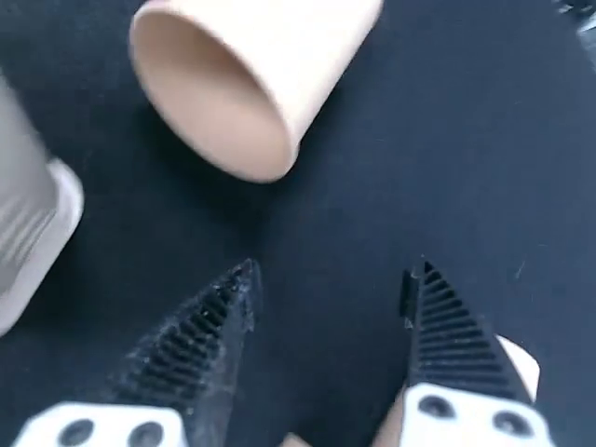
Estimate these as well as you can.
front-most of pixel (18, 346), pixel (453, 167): Pixel (18, 346).
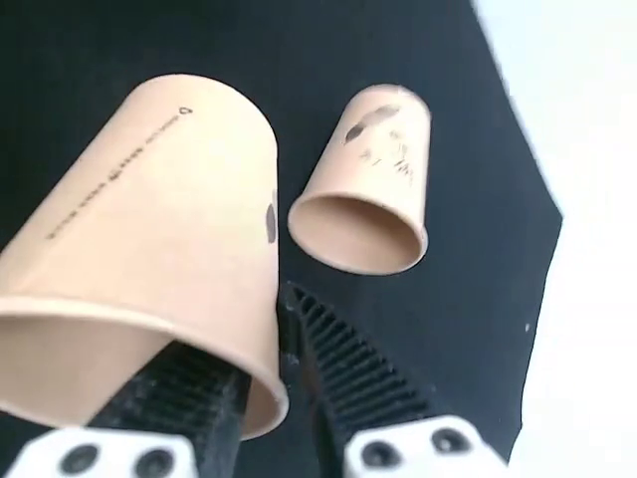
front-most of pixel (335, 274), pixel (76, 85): Pixel (76, 85).
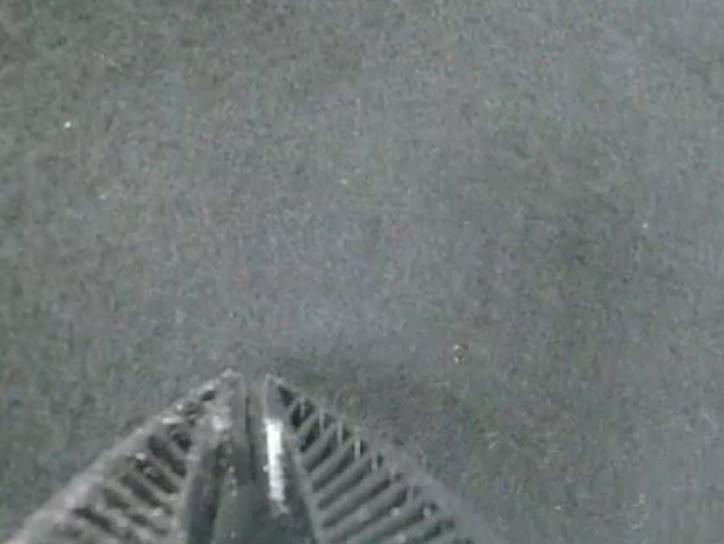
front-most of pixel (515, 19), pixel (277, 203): Pixel (277, 203).
